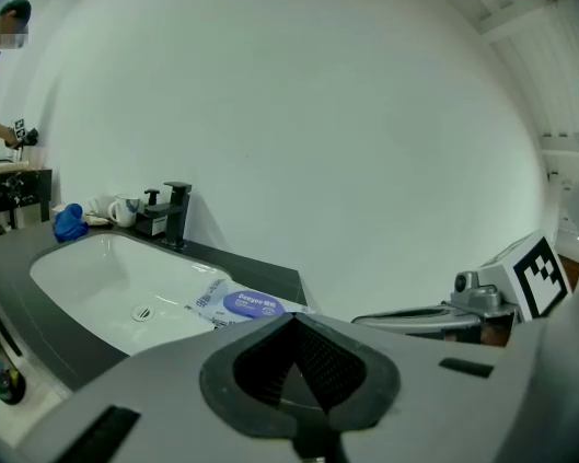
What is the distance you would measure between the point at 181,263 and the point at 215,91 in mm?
503

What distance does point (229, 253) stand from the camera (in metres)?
0.511

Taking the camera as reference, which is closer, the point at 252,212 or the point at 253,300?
the point at 253,300

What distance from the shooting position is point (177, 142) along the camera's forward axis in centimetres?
40.5

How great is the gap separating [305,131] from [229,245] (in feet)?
1.372

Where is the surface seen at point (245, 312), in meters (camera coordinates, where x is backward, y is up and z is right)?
(-0.256, -0.136, -0.074)

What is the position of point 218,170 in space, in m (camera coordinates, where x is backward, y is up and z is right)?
(-0.445, 0.180, -0.207)

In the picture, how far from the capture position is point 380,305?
0.628 meters

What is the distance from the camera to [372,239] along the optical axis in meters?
0.540

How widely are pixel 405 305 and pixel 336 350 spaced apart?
84.6 centimetres

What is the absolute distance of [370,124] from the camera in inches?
16.94

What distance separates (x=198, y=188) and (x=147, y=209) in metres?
0.175

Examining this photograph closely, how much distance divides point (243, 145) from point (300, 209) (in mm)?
253

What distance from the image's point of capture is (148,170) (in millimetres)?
411

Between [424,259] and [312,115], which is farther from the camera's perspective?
[424,259]

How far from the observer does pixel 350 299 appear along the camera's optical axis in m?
0.603

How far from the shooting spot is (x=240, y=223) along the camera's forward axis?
1.625 ft

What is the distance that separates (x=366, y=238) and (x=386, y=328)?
1.545ft

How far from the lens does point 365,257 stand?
55.8 cm

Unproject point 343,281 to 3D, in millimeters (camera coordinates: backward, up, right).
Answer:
(-579, -186, 199)

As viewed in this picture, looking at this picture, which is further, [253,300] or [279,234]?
[279,234]

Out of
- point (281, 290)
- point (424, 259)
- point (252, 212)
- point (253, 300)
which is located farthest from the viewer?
point (424, 259)

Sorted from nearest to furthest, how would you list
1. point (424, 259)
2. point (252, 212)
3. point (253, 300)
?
1. point (253, 300)
2. point (252, 212)
3. point (424, 259)
